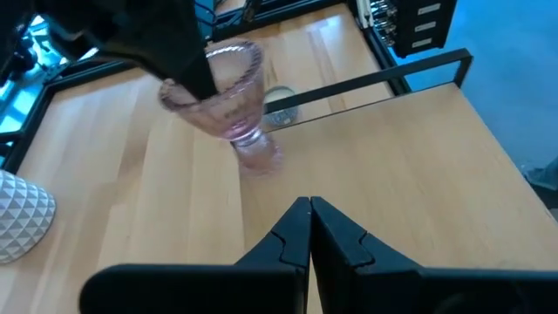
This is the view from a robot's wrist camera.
Which has the larger distance to the camera, the point at [442, 201] or the point at [78, 206]? -> the point at [78, 206]
What distance separates the point at [544, 131] from the point at [41, 179]? -> 169.1cm
Now find how far the point at [524, 60] is from the point at [78, 206]. -> 188.3cm
distance camera the point at [225, 183] -> 41.9cm
